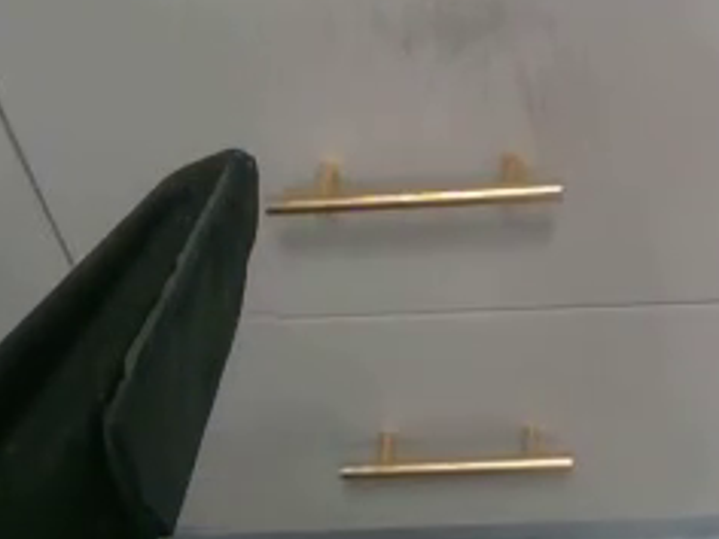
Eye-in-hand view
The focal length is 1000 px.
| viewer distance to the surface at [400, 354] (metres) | 0.588 |
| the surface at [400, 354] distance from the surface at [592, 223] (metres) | 0.153 |
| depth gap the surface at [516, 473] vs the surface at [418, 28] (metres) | 0.212 |
